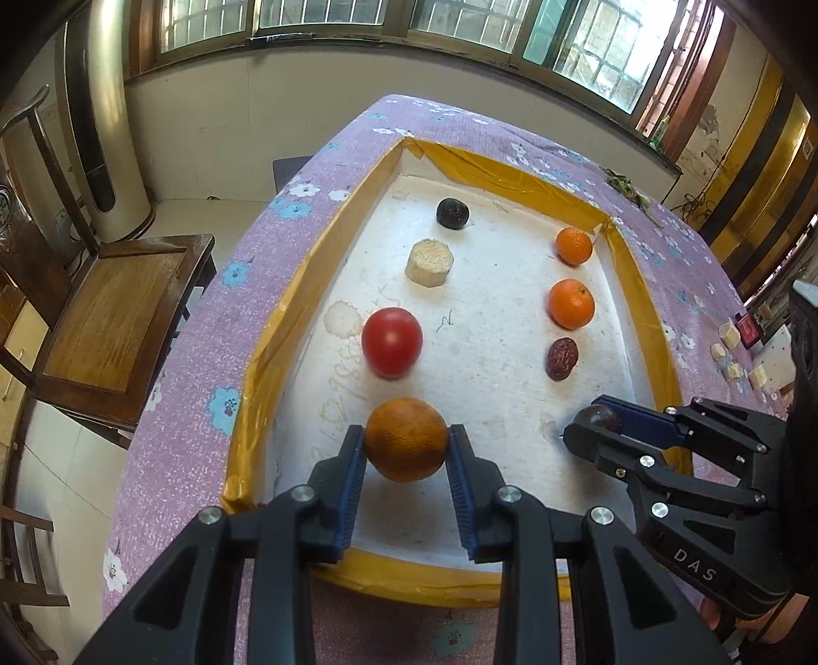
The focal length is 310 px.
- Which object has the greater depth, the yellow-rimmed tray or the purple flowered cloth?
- The yellow-rimmed tray.
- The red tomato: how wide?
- About 2.8 centimetres.
